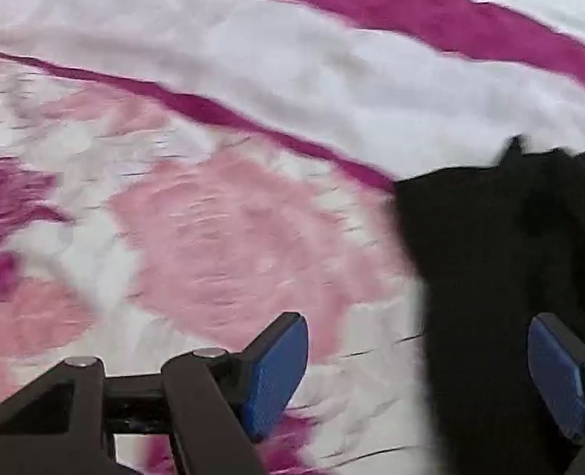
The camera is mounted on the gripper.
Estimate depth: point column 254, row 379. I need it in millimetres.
107 mm or so.
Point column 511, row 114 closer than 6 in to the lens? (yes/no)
No
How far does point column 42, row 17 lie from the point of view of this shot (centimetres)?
Roughly 36 cm.
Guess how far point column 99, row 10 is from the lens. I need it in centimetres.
Looks like 38 cm.
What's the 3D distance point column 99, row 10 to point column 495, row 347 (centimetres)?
Looks like 34 cm.
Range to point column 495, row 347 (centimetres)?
22 cm from the camera.
